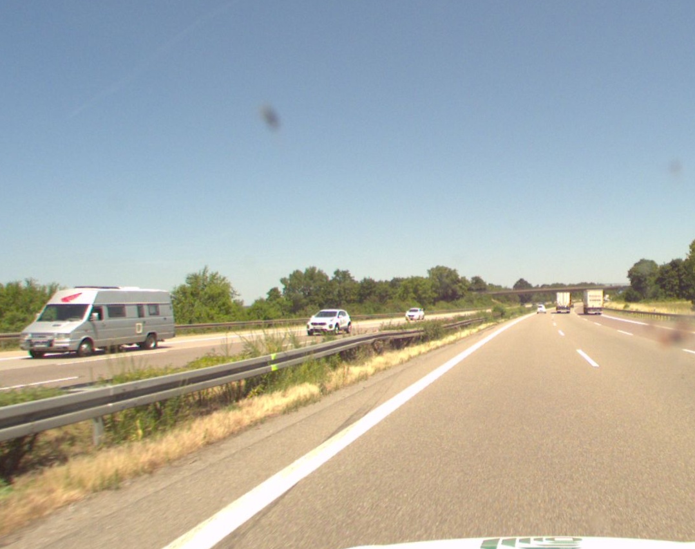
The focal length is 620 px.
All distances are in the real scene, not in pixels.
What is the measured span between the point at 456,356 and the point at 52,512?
14922 millimetres

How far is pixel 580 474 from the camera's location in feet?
16.9

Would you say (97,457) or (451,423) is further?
(451,423)

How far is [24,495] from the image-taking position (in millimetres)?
5872

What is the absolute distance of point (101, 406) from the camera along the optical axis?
25.5 feet

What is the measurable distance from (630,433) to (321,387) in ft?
20.9

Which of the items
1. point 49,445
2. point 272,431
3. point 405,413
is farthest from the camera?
point 405,413

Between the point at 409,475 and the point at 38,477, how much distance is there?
129 inches

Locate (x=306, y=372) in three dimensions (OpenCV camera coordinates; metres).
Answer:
(-0.70, 1.98, 13.39)

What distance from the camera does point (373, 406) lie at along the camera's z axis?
10.1 metres

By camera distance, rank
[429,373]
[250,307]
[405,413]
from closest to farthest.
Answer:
[405,413] < [429,373] < [250,307]

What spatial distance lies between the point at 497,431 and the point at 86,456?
14.8 ft

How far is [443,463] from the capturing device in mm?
6027

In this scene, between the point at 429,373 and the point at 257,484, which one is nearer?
the point at 257,484

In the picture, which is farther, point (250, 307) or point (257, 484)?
point (250, 307)

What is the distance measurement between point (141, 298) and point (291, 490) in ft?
84.6

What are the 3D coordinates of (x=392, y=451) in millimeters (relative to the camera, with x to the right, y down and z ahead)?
(518, 1865, 6722)

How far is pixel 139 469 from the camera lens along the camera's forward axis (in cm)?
689

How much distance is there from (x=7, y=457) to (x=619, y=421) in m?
6.84

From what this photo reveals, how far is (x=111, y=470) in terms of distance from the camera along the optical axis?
662 cm

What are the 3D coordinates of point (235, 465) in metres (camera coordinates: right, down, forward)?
(-1.01, 1.87, 6.65)

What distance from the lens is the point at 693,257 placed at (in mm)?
52119

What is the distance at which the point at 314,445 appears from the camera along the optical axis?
7.36m
